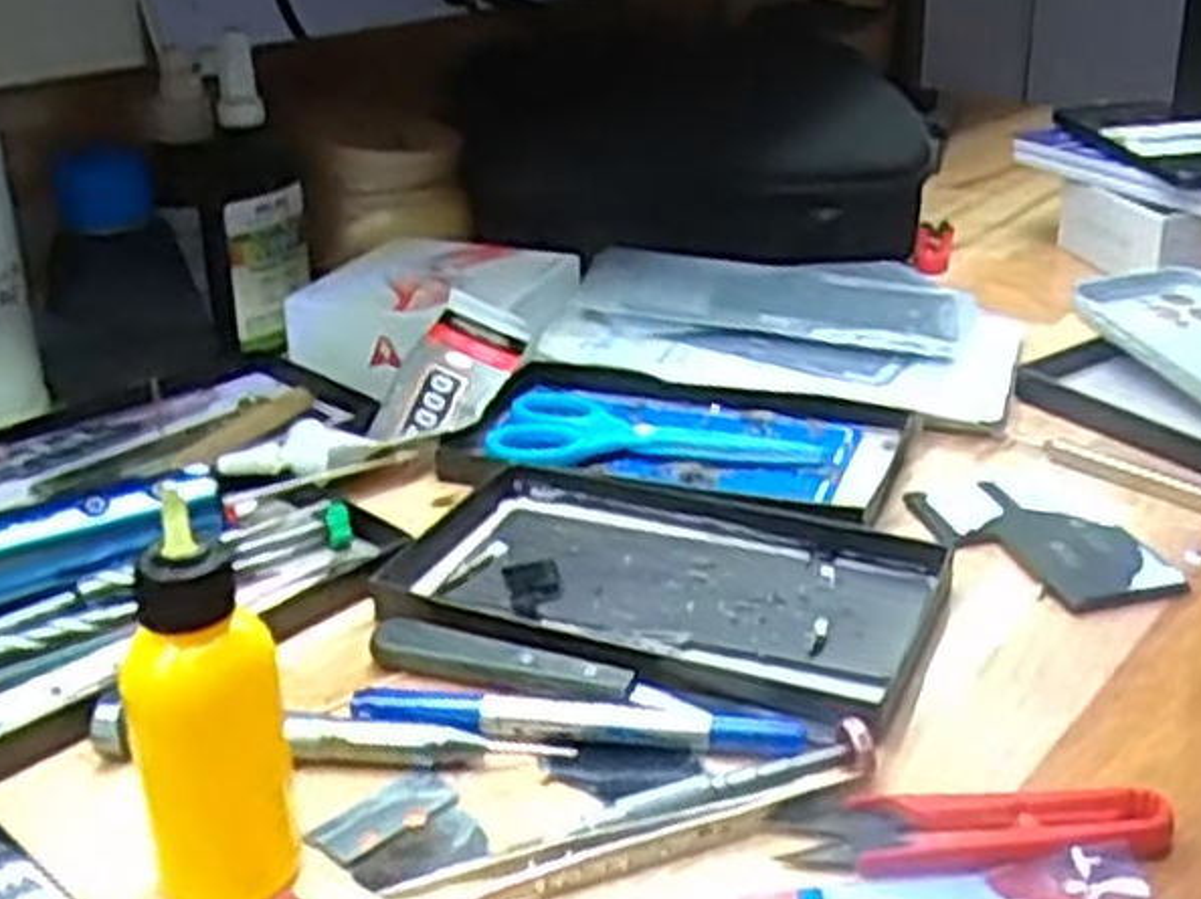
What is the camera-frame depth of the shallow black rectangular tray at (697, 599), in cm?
48.6
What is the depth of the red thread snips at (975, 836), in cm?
36.8
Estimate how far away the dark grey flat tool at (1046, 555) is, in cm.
51.7
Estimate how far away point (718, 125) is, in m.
0.741
